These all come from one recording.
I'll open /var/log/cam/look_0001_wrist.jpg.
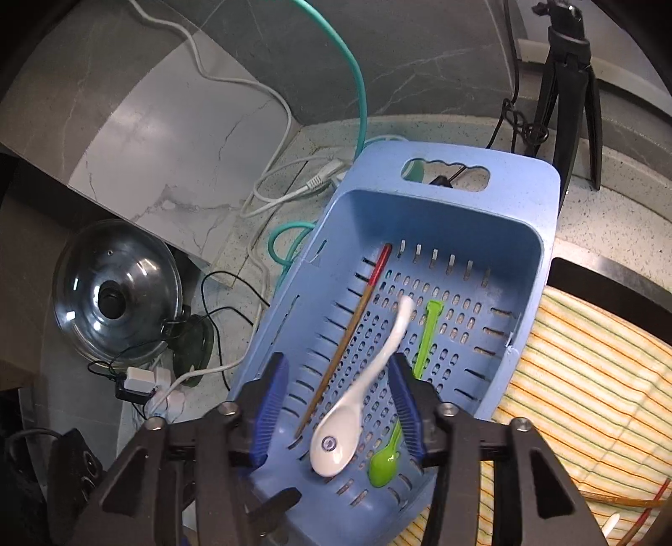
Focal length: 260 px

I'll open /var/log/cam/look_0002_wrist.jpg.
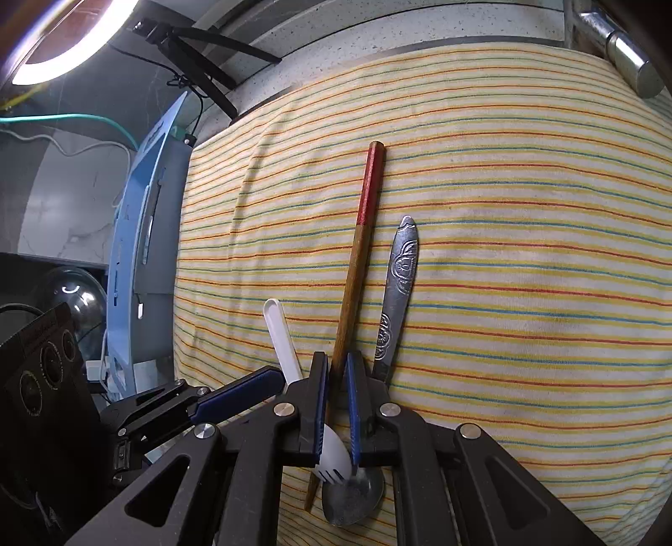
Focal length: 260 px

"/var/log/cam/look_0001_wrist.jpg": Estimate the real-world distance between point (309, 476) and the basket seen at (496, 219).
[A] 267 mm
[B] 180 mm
[A] 267 mm
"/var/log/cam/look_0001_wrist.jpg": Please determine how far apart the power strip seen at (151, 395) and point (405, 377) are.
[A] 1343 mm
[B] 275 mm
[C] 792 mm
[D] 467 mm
[D] 467 mm
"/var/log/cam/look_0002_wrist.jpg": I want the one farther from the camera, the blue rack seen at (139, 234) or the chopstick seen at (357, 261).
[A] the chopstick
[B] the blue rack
[B] the blue rack
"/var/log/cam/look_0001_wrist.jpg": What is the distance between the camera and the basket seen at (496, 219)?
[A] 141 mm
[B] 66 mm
[A] 141 mm
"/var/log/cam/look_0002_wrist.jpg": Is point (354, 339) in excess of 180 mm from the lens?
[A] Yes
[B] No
[B] No
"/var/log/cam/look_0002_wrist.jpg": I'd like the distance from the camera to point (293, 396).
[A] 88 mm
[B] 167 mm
[A] 88 mm
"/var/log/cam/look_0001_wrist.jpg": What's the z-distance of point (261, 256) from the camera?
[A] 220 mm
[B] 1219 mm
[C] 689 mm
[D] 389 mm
[D] 389 mm
